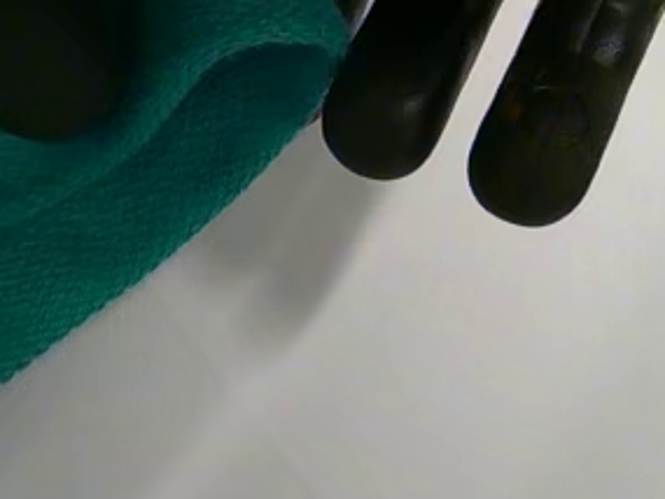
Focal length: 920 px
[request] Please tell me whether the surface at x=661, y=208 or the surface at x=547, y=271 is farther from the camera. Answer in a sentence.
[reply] Of the pair the surface at x=661, y=208 and the surface at x=547, y=271, the one farther out is the surface at x=661, y=208.
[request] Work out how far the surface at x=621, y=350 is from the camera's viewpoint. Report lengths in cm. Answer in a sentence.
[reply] The camera sees the surface at x=621, y=350 at a depth of 22.6 centimetres.
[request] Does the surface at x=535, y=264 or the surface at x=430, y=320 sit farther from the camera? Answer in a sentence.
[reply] In this photo, of the surface at x=535, y=264 and the surface at x=430, y=320, the more distant one is the surface at x=535, y=264.
